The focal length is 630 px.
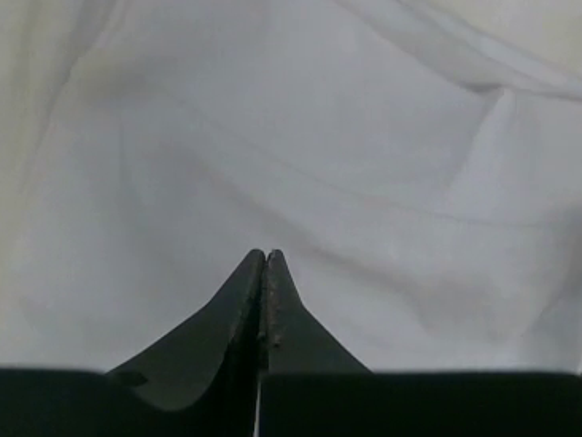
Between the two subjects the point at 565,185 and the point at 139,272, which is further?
the point at 565,185

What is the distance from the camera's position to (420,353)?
331 mm

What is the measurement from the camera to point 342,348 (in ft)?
0.294

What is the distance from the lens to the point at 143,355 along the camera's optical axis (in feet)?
0.287

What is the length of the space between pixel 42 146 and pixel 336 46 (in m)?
0.126

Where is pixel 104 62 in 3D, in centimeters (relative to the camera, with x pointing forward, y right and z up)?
(22.0, -6.7, 5.6)

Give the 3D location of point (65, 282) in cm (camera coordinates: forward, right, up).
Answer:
(23.2, -8.3, -2.3)

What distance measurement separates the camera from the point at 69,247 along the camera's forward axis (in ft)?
0.752

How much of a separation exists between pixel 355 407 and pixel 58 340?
0.735ft

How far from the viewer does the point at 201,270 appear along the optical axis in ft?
0.844

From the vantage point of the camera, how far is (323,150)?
273 mm

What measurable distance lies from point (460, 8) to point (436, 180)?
83 millimetres

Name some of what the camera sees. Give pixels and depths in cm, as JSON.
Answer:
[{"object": "clothing", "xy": [320, 169], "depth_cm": 27.4}]

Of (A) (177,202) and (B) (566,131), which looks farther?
(B) (566,131)

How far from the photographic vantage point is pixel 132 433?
42 mm

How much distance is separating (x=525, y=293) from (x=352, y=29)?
0.191m

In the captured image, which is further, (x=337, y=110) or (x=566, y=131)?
(x=566, y=131)

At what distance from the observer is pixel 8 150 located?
0.695 feet
